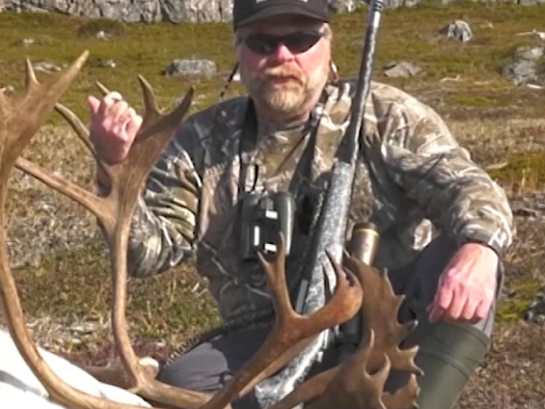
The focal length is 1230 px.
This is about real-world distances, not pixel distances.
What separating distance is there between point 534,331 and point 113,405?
159 inches

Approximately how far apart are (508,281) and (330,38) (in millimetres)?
3871

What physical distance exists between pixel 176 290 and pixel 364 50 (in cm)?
356

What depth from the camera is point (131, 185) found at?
4325mm

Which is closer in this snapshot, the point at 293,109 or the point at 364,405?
the point at 364,405

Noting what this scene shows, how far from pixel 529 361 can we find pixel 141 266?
2.39m

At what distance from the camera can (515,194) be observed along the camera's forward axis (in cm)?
1291

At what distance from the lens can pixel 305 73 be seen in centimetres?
530

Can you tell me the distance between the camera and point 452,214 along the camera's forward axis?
4.85 m

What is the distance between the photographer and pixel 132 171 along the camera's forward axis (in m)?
4.33

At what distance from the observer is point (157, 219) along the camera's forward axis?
5.49 meters

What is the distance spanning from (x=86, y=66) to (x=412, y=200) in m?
55.2

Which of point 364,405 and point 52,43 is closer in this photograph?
point 364,405

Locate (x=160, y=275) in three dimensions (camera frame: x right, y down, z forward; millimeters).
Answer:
(-830, 527, 9093)

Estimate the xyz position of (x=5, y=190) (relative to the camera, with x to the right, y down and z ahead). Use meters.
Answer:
(-0.88, -0.05, 4.00)

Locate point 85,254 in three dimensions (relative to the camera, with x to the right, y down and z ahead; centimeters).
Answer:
(-152, 41, 992)

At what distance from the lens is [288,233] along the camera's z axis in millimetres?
5227

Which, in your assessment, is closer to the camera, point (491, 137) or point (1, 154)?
point (1, 154)

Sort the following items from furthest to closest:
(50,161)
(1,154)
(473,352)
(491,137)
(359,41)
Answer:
(359,41) → (491,137) → (50,161) → (473,352) → (1,154)

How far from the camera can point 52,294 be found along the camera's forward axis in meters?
8.60

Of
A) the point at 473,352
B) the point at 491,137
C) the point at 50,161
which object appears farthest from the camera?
the point at 491,137

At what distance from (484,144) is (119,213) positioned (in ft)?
47.5

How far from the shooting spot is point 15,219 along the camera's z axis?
11565 millimetres
